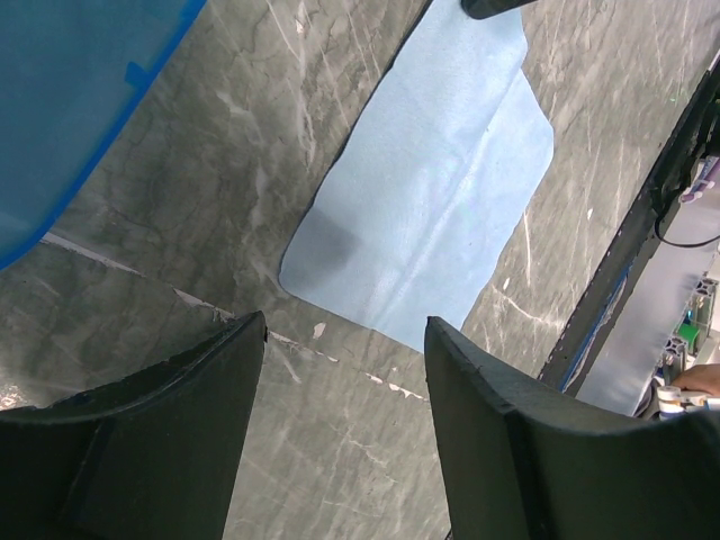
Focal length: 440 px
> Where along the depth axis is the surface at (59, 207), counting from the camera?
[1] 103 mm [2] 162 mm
1
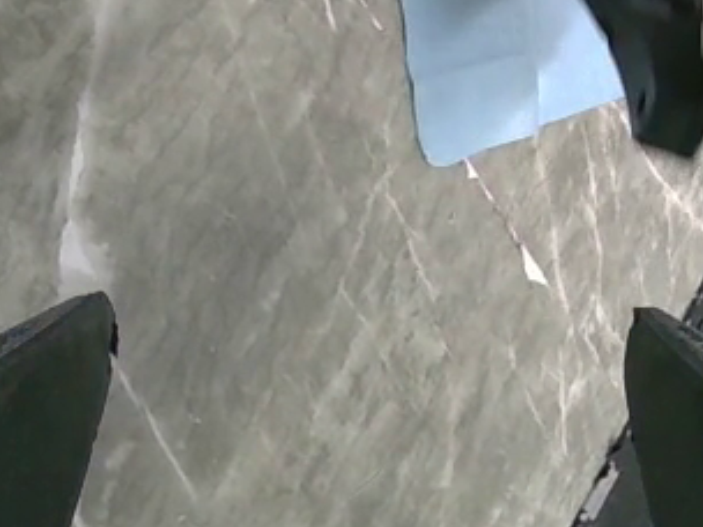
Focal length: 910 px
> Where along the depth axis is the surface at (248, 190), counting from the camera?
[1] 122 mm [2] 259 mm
2
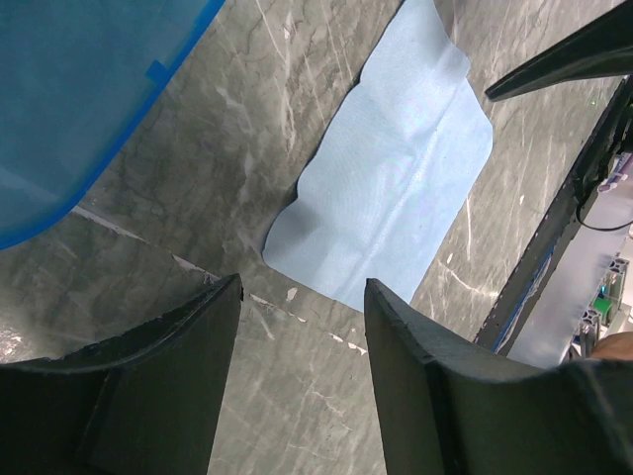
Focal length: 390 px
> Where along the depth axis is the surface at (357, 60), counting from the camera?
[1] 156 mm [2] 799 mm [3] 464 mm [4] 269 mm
1
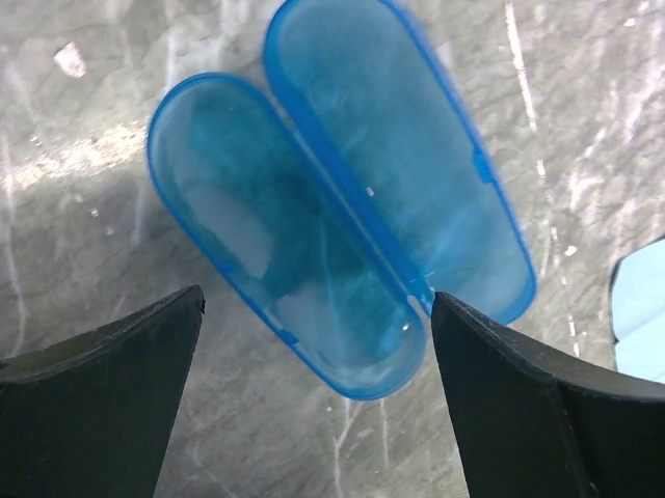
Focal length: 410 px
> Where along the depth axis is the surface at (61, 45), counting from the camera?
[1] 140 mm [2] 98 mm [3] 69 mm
1
